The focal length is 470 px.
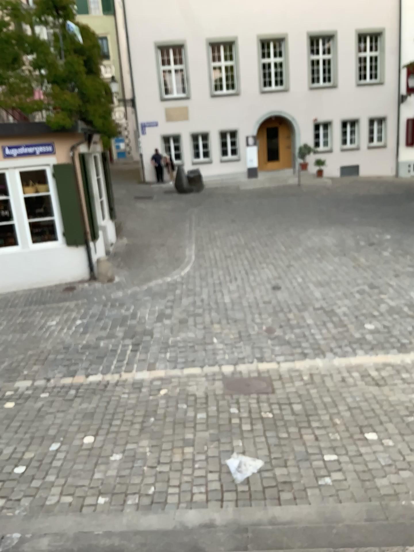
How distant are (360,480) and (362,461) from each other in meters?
0.25

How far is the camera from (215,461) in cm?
398

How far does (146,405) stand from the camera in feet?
16.0

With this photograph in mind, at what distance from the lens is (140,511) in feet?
11.1

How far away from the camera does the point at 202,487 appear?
3674 mm

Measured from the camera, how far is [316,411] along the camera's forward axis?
4.57 m

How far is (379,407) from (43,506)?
3.13 meters

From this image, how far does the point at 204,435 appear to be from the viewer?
4.36m

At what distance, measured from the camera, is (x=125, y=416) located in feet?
15.5

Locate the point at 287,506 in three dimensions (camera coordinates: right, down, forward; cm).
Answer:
(56, 165, 332)

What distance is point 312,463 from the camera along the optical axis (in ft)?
12.8

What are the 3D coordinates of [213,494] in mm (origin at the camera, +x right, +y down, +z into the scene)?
(43, 1691, 3592)

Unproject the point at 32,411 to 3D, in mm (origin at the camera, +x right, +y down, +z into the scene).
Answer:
(-1844, 1444, 4898)

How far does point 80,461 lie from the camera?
4.10m
